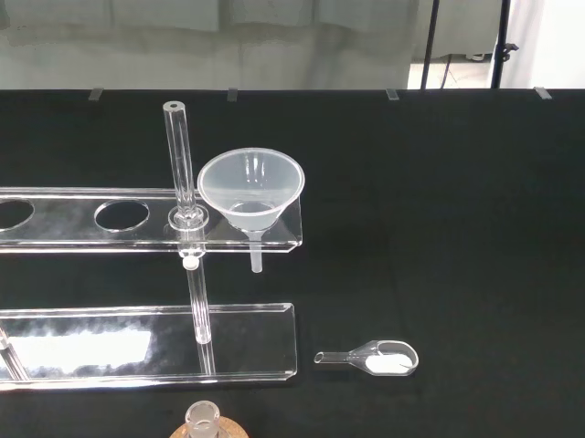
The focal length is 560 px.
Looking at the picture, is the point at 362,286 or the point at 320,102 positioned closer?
the point at 362,286

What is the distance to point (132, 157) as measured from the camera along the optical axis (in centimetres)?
86.3

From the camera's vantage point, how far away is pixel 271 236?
0.467m

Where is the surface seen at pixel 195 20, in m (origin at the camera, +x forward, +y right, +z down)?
(1.193, -0.212, -0.425)

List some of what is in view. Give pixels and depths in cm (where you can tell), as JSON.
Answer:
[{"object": "stand", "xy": [109, 214]}, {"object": "funnel", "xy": [251, 187], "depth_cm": 50.2}]

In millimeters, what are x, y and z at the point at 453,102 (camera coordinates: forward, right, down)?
(1018, 287, -214)

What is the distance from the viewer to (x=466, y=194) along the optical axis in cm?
81.1

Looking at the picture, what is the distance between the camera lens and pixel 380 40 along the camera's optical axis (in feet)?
4.078

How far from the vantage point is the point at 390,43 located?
4.098ft

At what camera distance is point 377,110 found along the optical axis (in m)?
0.991

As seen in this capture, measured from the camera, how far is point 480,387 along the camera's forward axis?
0.569m

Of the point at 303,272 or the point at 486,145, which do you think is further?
the point at 486,145

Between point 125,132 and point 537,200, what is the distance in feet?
2.105

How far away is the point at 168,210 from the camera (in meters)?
0.489

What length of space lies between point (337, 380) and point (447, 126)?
0.549 m

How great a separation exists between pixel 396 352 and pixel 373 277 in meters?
0.118

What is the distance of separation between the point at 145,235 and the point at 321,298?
0.838 feet

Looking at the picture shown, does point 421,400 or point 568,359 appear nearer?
point 421,400
